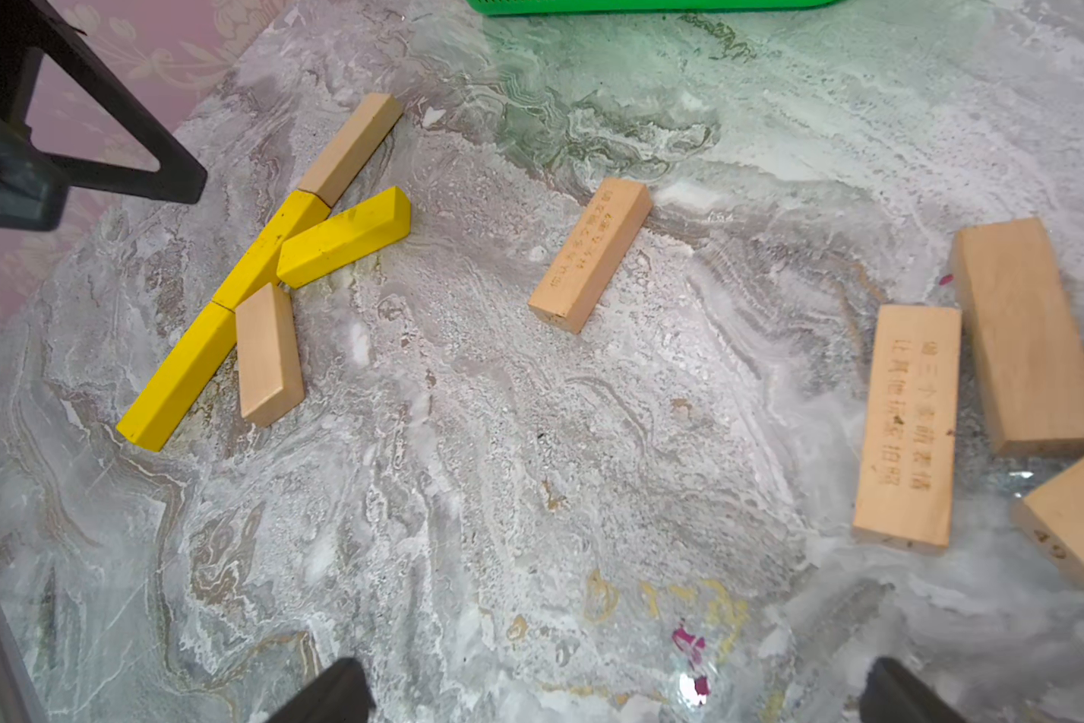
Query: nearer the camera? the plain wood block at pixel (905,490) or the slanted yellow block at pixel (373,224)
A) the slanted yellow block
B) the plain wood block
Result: B
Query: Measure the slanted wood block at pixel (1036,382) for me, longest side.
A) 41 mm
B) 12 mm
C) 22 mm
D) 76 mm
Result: D
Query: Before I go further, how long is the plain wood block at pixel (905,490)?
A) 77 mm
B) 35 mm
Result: A
